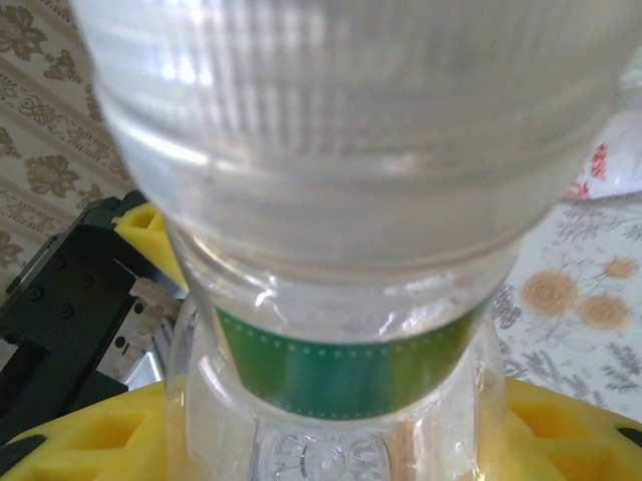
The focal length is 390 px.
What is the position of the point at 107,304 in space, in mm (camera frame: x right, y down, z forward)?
(-107, 32, 193)

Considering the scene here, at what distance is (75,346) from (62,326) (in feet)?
0.037

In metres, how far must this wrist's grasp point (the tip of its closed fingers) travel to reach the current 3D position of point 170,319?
0.729

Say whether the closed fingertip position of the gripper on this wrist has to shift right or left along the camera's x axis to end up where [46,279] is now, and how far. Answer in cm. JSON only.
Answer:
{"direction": "left", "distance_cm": 12.4}

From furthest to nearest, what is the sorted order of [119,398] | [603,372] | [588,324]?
1. [588,324]
2. [603,372]
3. [119,398]

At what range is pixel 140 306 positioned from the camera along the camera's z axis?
0.717 ft

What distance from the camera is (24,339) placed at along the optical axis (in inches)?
6.40

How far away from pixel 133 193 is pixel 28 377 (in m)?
0.091

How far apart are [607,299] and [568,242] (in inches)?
2.37

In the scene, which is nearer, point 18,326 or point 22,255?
point 18,326

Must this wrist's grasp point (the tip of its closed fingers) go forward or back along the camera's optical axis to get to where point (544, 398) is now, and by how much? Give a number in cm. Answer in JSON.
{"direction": "back", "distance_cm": 2.0}

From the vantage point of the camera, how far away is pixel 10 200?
0.569 m

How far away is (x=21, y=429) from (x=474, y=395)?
0.587ft

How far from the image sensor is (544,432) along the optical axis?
7.2cm

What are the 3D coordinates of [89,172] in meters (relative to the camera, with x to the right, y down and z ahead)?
(-0.370, -0.107, 0.613)

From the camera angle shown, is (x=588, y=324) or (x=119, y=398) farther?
(x=588, y=324)

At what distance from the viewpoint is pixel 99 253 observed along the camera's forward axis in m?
0.193

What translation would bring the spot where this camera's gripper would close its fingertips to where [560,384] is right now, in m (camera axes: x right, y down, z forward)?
(0.175, 0.072, 0.195)

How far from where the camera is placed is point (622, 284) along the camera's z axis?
0.971 feet

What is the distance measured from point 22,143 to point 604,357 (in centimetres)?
73.0

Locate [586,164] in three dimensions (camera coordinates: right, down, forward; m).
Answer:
(0.213, -0.061, 0.315)

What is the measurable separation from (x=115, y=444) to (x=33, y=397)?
12.3 centimetres

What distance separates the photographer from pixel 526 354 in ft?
1.031

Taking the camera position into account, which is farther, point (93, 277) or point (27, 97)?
point (27, 97)

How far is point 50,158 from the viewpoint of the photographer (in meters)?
0.581

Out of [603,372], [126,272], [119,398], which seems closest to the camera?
[119,398]

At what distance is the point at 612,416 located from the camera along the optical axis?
67mm
